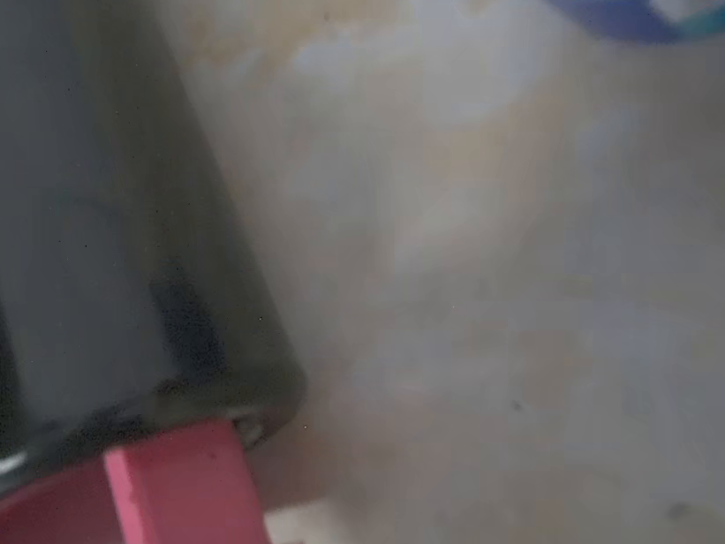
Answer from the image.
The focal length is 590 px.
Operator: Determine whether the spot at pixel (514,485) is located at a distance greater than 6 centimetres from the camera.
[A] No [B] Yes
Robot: B
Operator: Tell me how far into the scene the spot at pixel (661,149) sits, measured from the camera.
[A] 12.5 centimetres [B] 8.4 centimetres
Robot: B
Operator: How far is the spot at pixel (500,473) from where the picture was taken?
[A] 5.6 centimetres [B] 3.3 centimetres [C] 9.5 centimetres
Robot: C
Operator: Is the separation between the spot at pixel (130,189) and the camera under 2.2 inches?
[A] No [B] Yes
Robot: A
